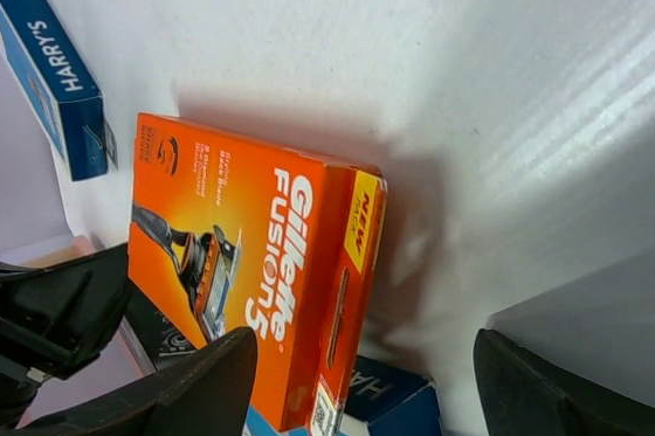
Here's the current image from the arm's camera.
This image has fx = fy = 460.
Q: With a horizontal ruler's zero at the left edge of the photo, which has the larger reading, the blue pack at pixel [60, 88] or the lowest orange pack at pixel [255, 234]?
A: the lowest orange pack
Q: Were both items moved onto the same ray from the camera without changing their distances, which would be the occluded one, the lowest orange pack at pixel [255, 234] or the blue pack at pixel [60, 88]?
A: the blue pack
Q: From the camera's view, is it untrue that the blue pack at pixel [60, 88] is not to the right of the lowest orange pack at pixel [255, 234]?
A: no
Q: Suppose a person claims the lowest orange pack at pixel [255, 234] is closer to the lens than the blue pack at pixel [60, 88]. Is that person right or wrong?
A: right
